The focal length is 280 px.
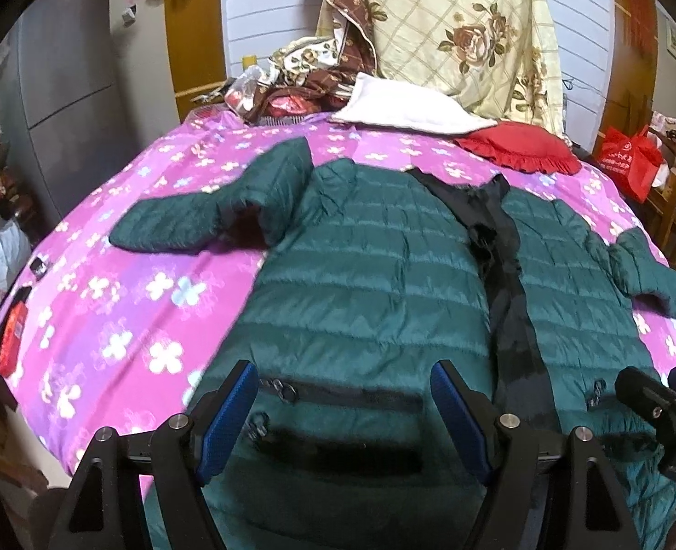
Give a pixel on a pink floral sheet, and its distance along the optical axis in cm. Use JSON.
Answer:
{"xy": [128, 312], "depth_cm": 25.7}

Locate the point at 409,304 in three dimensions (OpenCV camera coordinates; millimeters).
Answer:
(58, 23, 222)

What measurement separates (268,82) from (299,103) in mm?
156

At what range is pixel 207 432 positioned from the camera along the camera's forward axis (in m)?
0.064

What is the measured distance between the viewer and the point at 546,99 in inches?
24.44

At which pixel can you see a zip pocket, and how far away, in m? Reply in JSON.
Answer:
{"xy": [344, 394], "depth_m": 0.172}

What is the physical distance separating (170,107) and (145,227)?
133.1cm

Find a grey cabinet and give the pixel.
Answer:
[59, 95]

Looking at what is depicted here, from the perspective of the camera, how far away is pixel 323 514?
110 millimetres

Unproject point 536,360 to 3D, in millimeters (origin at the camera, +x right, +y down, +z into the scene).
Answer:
(160, 67, 179)

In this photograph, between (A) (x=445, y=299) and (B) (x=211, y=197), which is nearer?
(A) (x=445, y=299)

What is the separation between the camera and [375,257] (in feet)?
0.869

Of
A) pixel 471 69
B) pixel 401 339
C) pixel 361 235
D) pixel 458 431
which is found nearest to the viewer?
pixel 458 431

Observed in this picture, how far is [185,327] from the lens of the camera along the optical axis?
243mm

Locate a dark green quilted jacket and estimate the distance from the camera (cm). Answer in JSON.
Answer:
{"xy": [367, 275], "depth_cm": 24.8}

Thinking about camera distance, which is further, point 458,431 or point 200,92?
point 200,92

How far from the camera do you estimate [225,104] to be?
86.2 cm

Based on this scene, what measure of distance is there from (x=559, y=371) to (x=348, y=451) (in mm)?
178

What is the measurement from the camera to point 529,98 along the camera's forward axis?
69.1 centimetres

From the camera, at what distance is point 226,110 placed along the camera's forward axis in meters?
0.861

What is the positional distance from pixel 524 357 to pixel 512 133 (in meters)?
0.632
